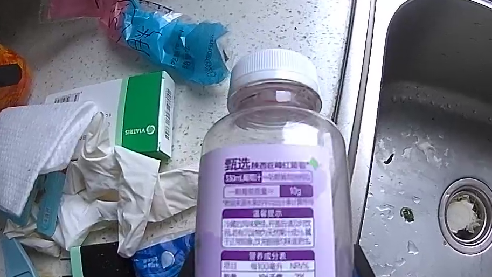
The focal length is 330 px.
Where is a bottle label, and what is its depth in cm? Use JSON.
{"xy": [266, 267], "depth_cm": 8.3}
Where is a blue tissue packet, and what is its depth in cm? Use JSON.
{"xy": [176, 46], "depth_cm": 21.8}
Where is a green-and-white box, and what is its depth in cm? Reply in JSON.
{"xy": [137, 104], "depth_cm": 19.8}
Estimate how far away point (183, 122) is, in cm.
22.3
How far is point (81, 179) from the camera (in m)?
0.19
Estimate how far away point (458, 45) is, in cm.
31.4
